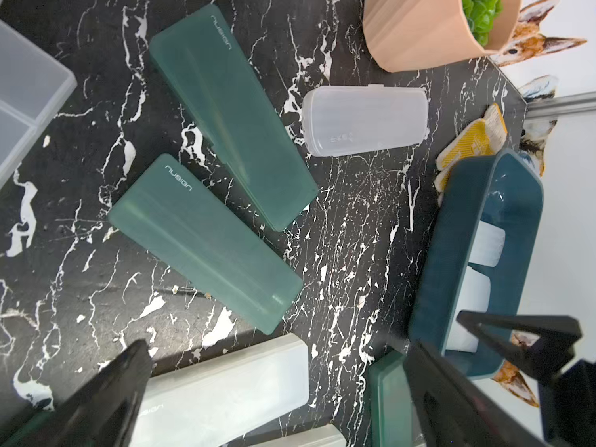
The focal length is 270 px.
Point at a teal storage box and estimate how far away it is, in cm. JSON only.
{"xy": [195, 51], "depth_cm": 22.0}
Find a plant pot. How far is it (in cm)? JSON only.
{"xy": [417, 31], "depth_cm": 28.0}
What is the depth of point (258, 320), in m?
0.277
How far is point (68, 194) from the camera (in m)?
0.208
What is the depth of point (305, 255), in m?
0.332
